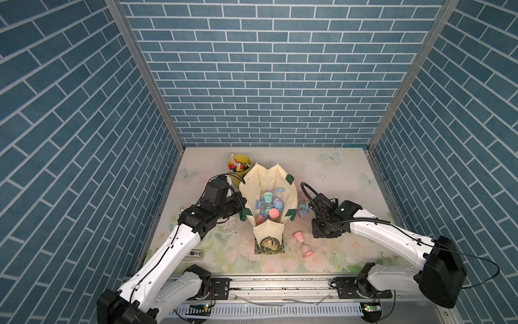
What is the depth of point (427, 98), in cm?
83.5
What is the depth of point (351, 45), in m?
0.825
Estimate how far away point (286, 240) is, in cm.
87.1
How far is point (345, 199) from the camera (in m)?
1.008
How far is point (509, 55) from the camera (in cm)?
54.8
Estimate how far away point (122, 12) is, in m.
0.730
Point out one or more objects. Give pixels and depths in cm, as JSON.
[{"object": "green hourglass", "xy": [268, 195], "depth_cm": 92.8}]
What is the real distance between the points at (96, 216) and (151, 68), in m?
0.649
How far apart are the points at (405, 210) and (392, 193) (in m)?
0.124
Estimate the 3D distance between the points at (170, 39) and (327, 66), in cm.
67.2
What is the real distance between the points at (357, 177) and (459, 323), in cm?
65.6
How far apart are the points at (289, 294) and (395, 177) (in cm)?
78.4
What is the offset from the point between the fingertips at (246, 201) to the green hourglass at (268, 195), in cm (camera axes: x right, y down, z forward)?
8.5, 0.2, 14.8
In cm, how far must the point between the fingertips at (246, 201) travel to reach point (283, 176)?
19.6
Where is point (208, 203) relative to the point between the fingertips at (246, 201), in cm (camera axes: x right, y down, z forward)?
-8.6, -3.2, -20.6
